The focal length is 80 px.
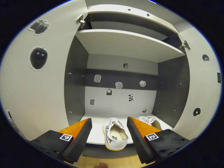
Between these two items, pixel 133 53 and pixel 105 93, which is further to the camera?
pixel 105 93

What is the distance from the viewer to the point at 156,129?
0.078m

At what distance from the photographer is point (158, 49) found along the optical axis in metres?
0.255

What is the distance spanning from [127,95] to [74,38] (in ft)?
1.427

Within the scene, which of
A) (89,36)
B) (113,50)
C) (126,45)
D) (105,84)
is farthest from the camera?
(105,84)

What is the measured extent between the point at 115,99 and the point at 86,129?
1.192 ft

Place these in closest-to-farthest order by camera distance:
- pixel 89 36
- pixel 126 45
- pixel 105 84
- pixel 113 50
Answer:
pixel 89 36 → pixel 126 45 → pixel 113 50 → pixel 105 84

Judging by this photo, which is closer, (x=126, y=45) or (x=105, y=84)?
(x=126, y=45)

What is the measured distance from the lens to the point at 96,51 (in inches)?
14.18

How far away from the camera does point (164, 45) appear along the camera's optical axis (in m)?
0.202

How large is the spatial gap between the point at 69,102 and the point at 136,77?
15.29 inches

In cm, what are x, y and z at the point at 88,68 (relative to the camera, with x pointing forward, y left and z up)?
(41.9, 14.1, 10.6)

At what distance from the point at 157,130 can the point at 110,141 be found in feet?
0.572

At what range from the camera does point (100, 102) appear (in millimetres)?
454

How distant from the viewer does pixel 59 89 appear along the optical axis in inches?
5.77

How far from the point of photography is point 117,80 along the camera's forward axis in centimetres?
43.8

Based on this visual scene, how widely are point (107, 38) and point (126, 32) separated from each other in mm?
72

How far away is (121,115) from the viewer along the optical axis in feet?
1.526

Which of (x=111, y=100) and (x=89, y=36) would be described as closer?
(x=89, y=36)

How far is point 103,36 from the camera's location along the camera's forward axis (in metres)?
0.210

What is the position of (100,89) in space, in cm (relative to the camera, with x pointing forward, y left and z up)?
(44.2, 6.9, -3.7)

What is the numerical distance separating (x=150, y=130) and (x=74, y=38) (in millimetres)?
339

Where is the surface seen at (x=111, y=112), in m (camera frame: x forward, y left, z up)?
(0.465, -0.001, -0.216)
